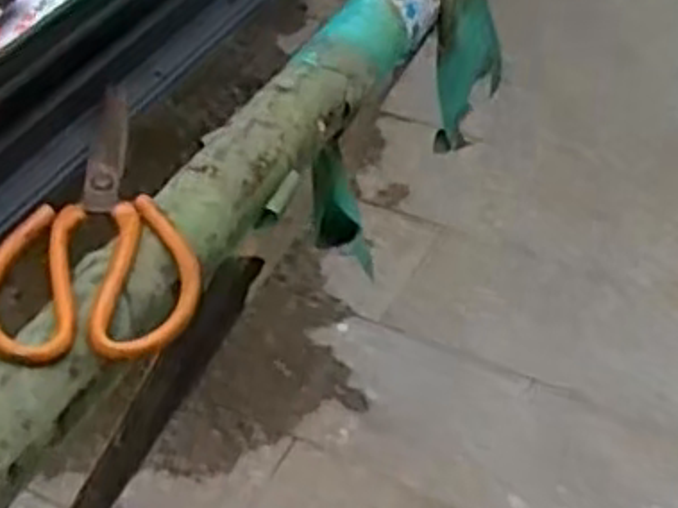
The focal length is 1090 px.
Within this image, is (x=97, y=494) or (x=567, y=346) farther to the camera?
(x=567, y=346)

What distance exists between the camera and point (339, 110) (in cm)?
64.7

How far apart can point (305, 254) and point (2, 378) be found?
161.6cm

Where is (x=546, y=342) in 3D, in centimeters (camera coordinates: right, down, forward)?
(37.0, 15.8, 197.6)

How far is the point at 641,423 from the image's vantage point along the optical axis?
5.628 ft

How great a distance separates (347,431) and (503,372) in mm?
278

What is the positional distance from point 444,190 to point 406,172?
9.1cm

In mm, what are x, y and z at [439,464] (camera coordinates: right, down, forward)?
(156, 329, 1727)

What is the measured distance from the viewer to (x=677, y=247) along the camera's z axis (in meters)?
2.105

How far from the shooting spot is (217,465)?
5.724 ft

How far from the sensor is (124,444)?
135.0 cm

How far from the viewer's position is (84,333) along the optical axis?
0.496 metres

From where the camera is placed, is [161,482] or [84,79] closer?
[84,79]

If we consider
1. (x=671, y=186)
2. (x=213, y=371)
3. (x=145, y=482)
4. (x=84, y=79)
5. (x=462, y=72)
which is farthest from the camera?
(x=671, y=186)

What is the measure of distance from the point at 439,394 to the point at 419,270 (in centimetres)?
34.4

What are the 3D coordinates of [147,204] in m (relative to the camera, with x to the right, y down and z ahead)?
(-0.097, -0.025, 0.546)

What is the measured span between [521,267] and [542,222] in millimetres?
127

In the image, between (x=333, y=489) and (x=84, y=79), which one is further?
(x=333, y=489)

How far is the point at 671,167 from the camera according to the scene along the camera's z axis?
2.307m

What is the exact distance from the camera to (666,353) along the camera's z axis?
76.49 inches

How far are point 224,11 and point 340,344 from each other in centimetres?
125.6

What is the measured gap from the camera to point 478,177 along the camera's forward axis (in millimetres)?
2275

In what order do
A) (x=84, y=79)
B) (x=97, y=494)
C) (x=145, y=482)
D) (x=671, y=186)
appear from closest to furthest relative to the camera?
(x=84, y=79) < (x=97, y=494) < (x=145, y=482) < (x=671, y=186)
